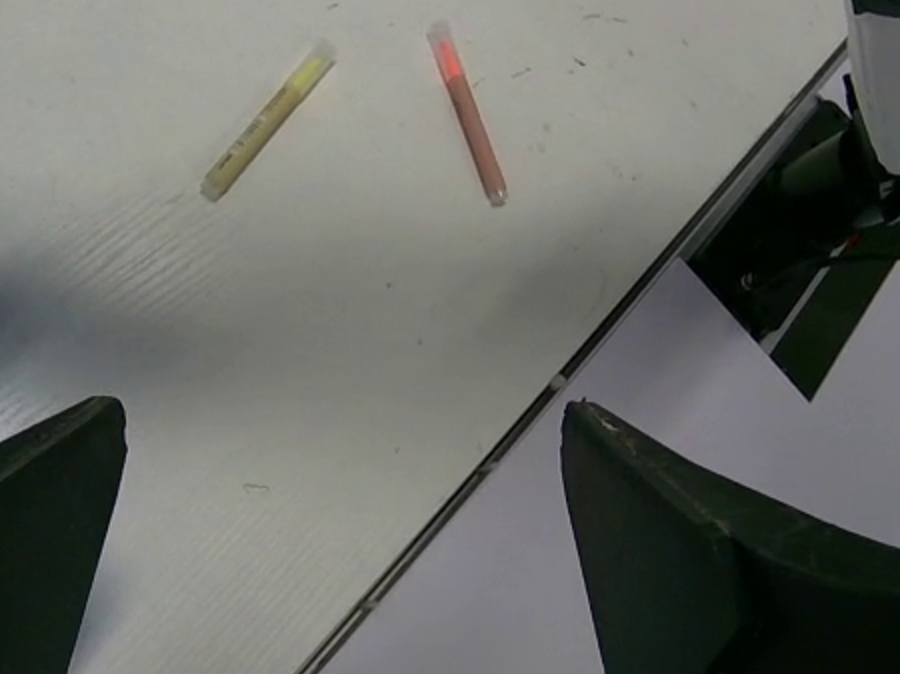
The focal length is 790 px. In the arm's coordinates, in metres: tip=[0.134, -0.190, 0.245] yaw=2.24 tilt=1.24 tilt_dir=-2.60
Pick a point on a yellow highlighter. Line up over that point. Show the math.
Yellow highlighter: at (313, 71)
Where the gripper would land: (187, 524)
Error right in the image ≈ 0.051 m
Error up in the image ≈ 0.256 m
Image right, in the arm's axes = (cos(yaw), sin(yaw)) = (cos(2.24), sin(2.24)) = (-0.620, 0.784)
Image up, in the arm's axes = (-sin(yaw), cos(yaw)) = (-0.784, -0.620)
Move = error right · image right + error up · image up = 0.051 · (-0.620, 0.784) + 0.256 · (-0.784, -0.620) = (-0.232, -0.119) m
Goal = tip + move = (0.134, -0.190) + (-0.232, -0.119) = (-0.098, -0.309) m
Length of the move = √((-0.232)² + (-0.119)²) = 0.261 m
Already lined up (within 0.02 m)? 0.261 ≥ 0.02, so no
